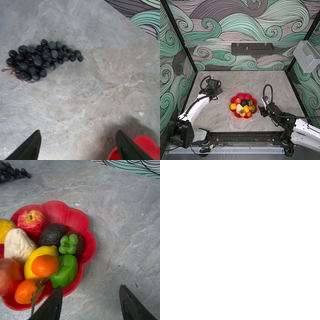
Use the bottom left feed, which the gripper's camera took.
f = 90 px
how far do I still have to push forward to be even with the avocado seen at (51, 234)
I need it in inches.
5.5 in from the fingertips.

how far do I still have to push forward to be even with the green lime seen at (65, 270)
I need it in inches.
2.7 in from the fingertips.

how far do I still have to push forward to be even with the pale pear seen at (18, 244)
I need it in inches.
4.1 in from the fingertips.

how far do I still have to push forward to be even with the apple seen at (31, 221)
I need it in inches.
6.0 in from the fingertips.

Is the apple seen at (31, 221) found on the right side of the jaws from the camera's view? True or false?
False.

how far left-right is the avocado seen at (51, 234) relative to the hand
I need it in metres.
About 0.093 m to the left.

